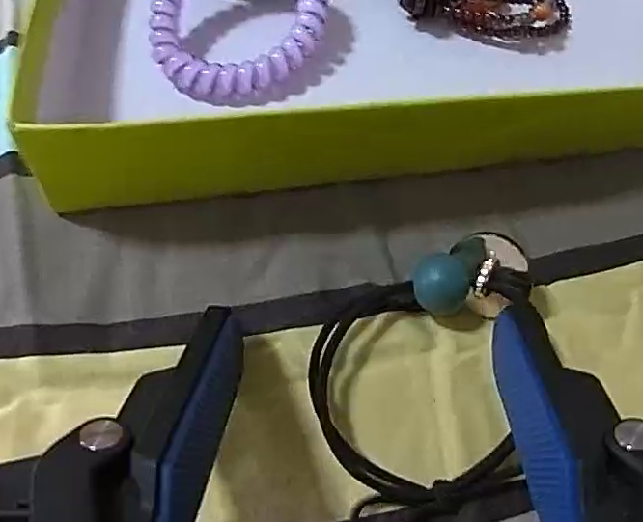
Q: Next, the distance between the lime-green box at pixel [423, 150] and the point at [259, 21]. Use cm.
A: approx. 7.2 cm
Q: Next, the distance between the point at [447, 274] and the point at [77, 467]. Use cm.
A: approx. 8.3 cm
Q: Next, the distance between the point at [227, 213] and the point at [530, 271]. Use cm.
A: approx. 7.5 cm
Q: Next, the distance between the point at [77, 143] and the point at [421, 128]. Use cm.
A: approx. 7.6 cm
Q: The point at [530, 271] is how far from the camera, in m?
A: approx. 0.139 m
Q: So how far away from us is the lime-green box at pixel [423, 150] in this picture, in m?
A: approx. 0.137 m
